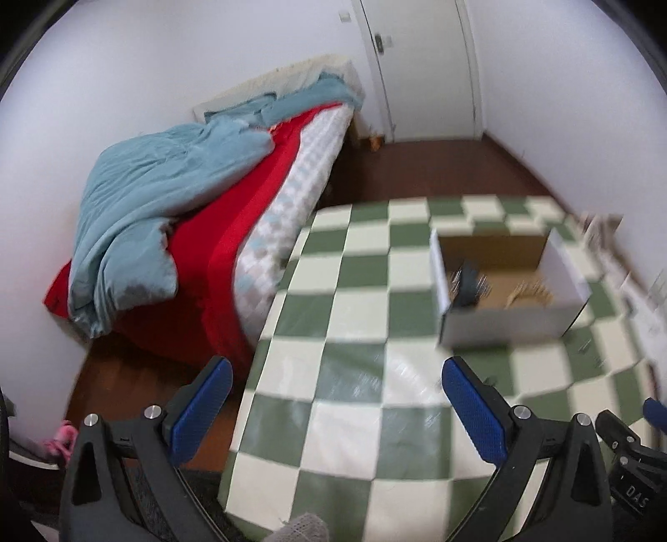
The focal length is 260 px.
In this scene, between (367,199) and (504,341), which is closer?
(504,341)

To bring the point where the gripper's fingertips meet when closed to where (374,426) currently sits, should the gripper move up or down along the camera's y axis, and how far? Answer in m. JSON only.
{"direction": "down", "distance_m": 0.111}

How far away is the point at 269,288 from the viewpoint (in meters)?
0.431

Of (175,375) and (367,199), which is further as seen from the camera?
(367,199)

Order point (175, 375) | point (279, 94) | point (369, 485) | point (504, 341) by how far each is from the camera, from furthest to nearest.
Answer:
point (279, 94)
point (175, 375)
point (504, 341)
point (369, 485)

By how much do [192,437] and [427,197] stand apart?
144.3cm

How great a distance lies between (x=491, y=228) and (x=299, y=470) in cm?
45.7

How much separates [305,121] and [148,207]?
3.392ft

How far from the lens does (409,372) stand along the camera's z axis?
0.261 metres

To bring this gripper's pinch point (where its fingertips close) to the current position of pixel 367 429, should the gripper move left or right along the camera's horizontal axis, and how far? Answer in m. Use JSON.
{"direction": "right", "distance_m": 0.033}

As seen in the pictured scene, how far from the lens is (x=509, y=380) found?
21.8 cm

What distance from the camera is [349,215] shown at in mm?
501

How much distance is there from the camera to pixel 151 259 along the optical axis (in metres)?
0.394

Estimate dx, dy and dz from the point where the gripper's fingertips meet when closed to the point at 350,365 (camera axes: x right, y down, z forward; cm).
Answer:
(1.8, 6.0, 15.5)

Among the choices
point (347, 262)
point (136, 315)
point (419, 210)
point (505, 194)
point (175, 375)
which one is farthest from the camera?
point (505, 194)

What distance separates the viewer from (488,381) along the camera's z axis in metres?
0.226

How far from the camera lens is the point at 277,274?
45.4cm

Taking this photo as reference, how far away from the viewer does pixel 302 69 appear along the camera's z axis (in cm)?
157.8

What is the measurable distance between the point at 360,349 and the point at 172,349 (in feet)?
1.888

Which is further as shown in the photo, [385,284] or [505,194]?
[505,194]

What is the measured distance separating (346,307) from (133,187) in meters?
0.681

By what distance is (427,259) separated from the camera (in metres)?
0.369

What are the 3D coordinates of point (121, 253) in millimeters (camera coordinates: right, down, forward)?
(-434, -59, 384)

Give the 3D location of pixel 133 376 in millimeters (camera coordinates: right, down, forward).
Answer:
(-996, 460, 905)

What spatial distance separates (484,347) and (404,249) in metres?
0.201

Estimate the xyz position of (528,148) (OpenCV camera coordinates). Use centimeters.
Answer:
(125.3, -86.9, 112.9)

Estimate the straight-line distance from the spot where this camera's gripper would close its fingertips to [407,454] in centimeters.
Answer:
16.5
